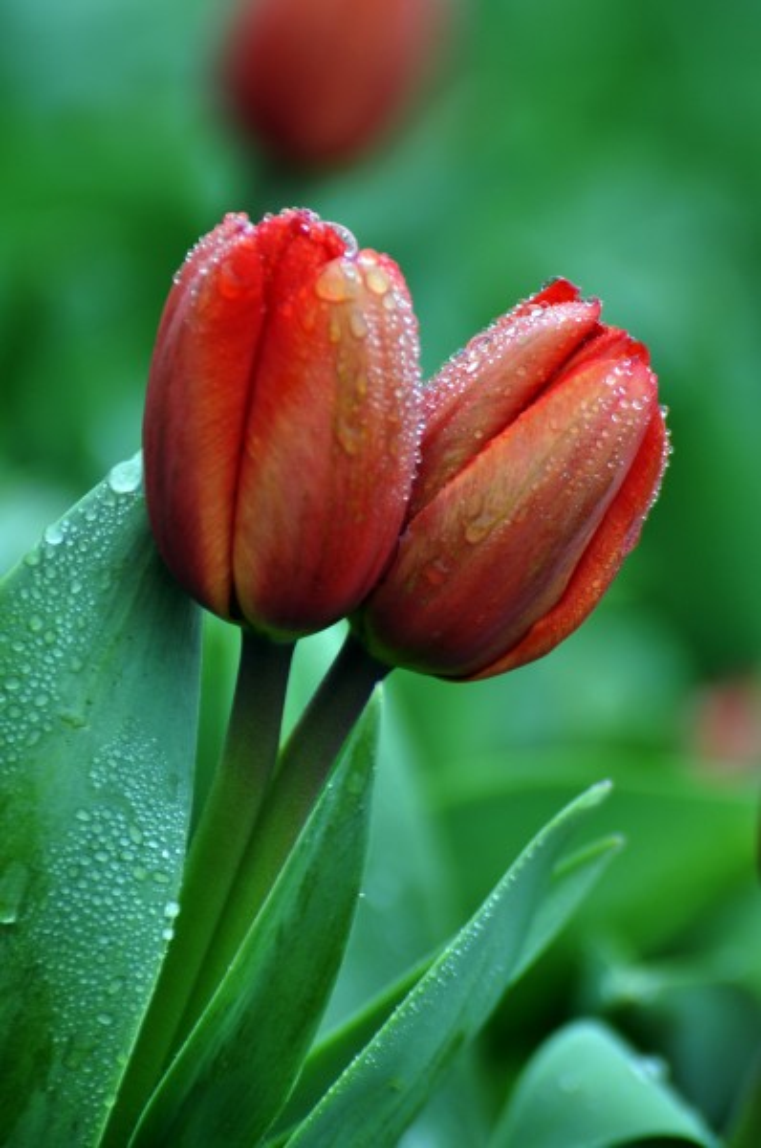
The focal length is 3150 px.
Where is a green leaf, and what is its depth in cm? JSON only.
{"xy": [457, 992], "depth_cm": 45.0}
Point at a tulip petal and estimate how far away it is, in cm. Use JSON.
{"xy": [201, 406], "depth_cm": 42.5}
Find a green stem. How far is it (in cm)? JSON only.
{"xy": [293, 800], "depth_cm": 45.7}
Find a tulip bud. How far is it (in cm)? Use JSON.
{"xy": [282, 421], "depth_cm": 42.3}
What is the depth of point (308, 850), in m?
0.44
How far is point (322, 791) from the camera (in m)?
0.45
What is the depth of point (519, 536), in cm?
43.2
